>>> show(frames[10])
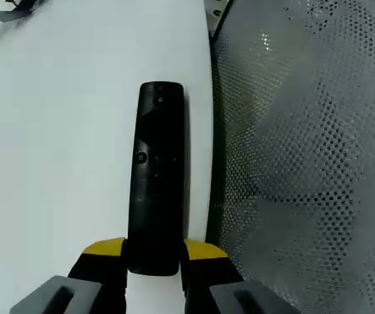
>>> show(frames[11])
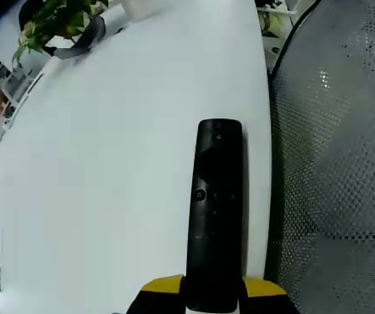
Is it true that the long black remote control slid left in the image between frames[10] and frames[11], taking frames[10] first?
No
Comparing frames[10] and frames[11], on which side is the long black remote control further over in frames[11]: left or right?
Right
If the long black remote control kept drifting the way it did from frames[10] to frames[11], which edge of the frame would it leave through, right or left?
Right
